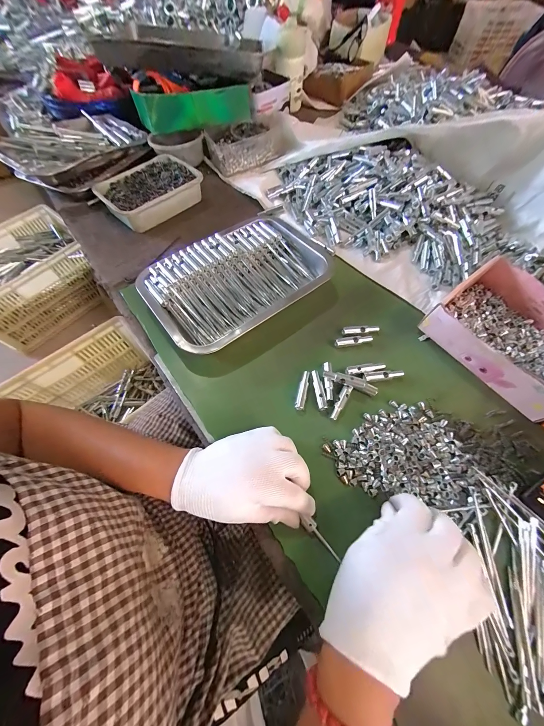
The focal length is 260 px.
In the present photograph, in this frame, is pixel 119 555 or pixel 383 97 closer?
pixel 119 555

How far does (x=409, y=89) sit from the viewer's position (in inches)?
23.11

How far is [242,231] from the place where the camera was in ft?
1.42

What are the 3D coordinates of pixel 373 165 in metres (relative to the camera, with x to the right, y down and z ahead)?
(0.180, -0.352, 0.469)

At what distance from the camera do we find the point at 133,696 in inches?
6.12

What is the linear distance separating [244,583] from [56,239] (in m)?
1.27

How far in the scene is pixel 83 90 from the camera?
0.58 metres

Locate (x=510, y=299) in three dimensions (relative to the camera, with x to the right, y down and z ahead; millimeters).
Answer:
(335, -90, 371)

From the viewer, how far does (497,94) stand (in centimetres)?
61.1

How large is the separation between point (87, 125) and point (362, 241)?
632 millimetres

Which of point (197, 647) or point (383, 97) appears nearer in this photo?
point (197, 647)

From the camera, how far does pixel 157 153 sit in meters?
0.54

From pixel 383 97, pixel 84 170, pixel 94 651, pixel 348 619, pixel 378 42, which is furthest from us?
pixel 378 42

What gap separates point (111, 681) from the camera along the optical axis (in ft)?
0.49

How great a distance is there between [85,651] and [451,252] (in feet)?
1.98

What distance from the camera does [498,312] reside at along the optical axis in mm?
374

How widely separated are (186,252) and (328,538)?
40.5cm

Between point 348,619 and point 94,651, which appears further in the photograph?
point 348,619

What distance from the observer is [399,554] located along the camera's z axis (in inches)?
8.08

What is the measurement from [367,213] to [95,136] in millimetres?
585

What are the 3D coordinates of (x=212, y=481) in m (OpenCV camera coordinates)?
(-0.056, 0.111, 0.247)

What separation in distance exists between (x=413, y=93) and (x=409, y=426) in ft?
2.40

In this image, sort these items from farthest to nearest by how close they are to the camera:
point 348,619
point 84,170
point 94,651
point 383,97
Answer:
point 383,97 > point 84,170 > point 348,619 > point 94,651
